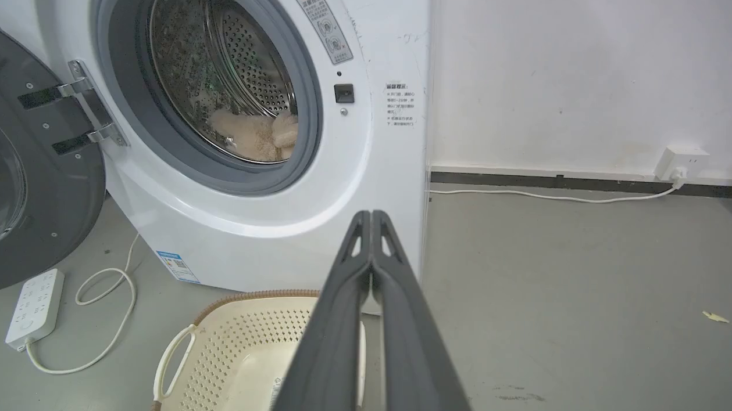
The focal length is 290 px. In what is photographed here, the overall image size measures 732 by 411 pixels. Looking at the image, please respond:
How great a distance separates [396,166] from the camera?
1.168ft

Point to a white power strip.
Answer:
[31,306]

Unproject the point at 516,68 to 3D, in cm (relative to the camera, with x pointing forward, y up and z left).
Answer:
(72.3, 35.6, -38.6)

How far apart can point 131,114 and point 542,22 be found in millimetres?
865

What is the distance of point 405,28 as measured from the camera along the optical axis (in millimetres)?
262

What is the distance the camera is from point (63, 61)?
38.8 cm

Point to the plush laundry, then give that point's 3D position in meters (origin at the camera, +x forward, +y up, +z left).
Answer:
(254, 135), at (0.563, 0.141, 0.223)

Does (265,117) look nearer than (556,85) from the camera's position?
Yes

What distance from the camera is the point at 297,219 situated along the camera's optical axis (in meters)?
0.483

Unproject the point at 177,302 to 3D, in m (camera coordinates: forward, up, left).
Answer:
(0.699, -0.244, 0.473)

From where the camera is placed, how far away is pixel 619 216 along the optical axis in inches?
30.75

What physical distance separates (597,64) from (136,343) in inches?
50.20

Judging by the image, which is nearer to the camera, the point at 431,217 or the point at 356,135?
the point at 356,135

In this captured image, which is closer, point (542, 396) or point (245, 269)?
point (542, 396)

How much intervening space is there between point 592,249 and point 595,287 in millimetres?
119

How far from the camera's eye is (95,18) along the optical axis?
34.3cm

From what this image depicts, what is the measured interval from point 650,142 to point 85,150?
1.275 m

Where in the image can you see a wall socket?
(683,161)

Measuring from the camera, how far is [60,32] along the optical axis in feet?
1.193

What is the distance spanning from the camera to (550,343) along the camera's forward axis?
21.62 inches
